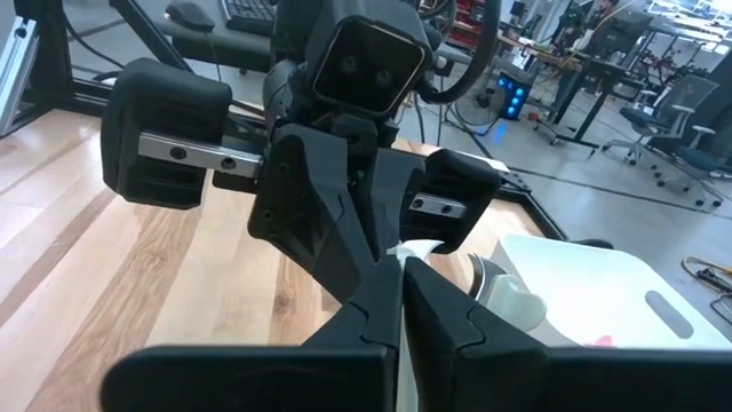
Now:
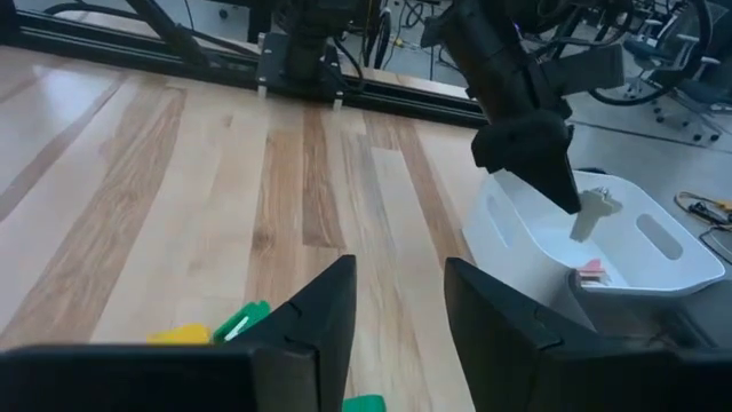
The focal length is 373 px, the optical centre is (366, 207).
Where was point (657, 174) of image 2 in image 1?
[661, 238]
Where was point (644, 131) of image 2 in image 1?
[646, 194]
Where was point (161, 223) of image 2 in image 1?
[189, 285]
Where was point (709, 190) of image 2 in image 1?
[716, 256]
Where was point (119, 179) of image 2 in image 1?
[151, 239]
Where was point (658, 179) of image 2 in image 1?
[663, 243]
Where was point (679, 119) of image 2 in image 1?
[680, 184]
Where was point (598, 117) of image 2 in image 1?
[600, 179]
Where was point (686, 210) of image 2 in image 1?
[694, 275]
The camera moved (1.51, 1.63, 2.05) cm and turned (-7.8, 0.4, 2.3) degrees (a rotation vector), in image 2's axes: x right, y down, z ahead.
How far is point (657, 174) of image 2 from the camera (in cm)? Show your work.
In image 1: (661, 238)
Lens distortion: small
Corrected for the turn = (661, 238) rotated by (7.8, -0.4, -2.3) degrees = (657, 175)
Shift in y = 175 - 174 = 1 px, too small to triangulate
Depth by eye: about 300.5 cm
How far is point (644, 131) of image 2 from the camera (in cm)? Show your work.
In image 1: (646, 194)
Lens distortion: small
Corrected for the turn = (646, 194) rotated by (7.8, -0.4, -2.3) degrees = (645, 131)
Shift in x = 645 - 644 = 1 px, too small to triangulate
Depth by eye: about 374.8 cm
